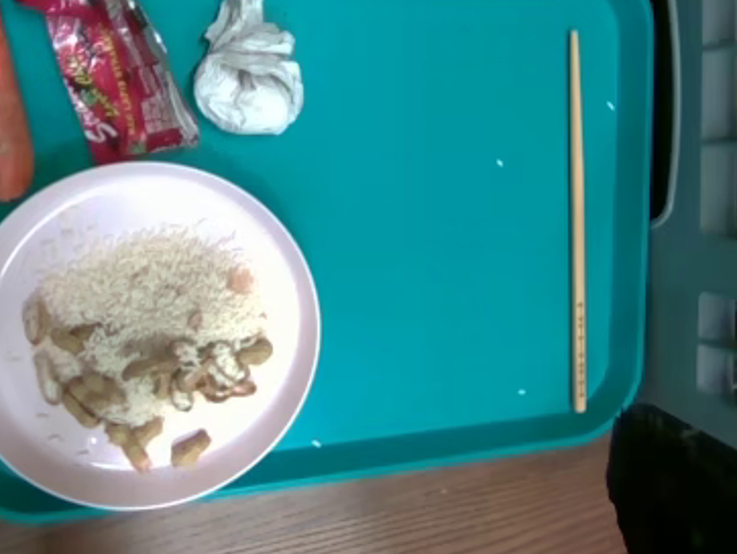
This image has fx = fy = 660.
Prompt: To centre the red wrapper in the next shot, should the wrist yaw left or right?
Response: left

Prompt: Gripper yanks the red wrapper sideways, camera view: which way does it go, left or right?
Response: right

